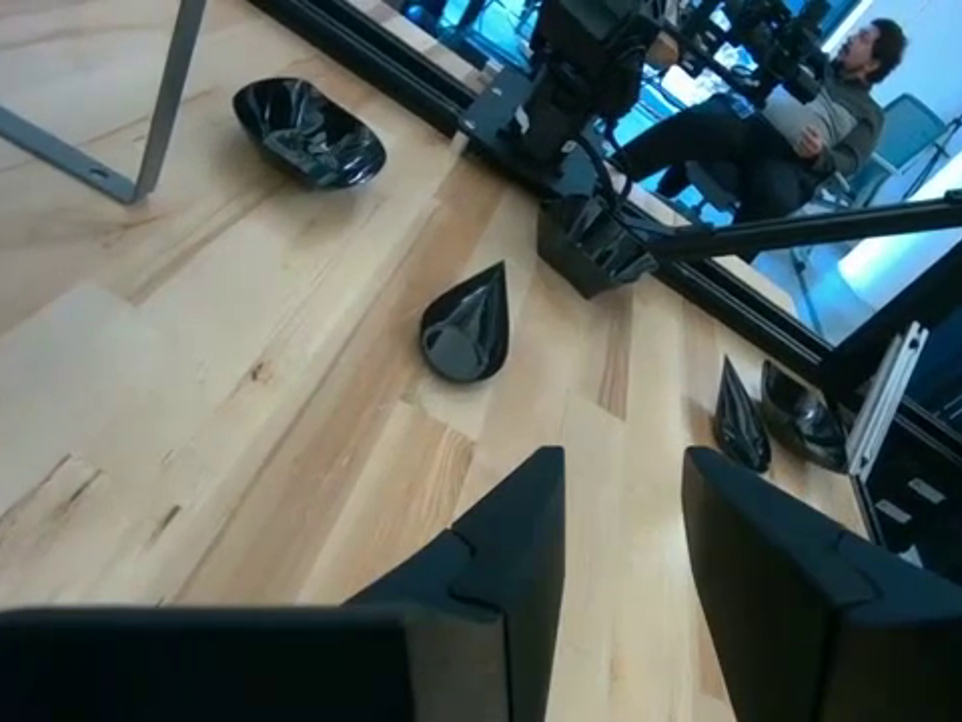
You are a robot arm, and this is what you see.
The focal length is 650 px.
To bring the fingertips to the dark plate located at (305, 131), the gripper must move 16.7 cm to the left, 5.6 cm up and 30.8 cm forward.
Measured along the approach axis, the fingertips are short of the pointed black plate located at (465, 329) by 23.9 cm.
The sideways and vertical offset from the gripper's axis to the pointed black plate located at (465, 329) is 6.7 cm to the left and 4.5 cm down.
